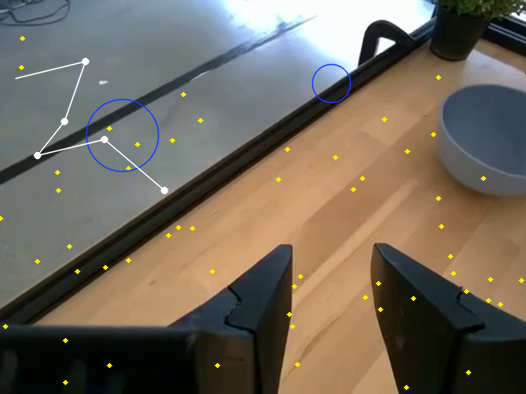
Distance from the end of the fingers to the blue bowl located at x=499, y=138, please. The distance from the fingertips to the blue bowl located at x=499, y=138 is 42.9 cm.
